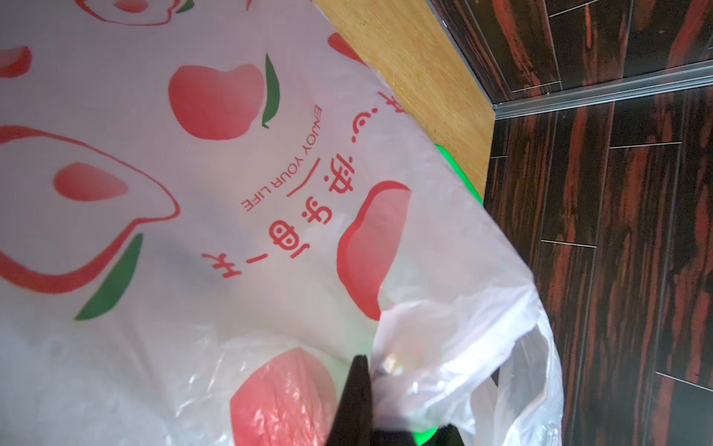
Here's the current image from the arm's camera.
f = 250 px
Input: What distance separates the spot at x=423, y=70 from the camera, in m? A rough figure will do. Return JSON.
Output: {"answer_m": 0.45}
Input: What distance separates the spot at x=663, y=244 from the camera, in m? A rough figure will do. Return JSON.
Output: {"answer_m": 0.53}
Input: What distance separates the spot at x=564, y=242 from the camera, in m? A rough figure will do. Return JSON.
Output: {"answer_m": 0.63}
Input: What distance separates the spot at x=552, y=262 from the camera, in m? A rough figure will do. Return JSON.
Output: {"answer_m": 0.64}
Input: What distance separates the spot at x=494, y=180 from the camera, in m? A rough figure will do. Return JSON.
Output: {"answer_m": 0.77}
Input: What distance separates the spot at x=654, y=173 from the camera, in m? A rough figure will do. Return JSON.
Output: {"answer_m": 0.55}
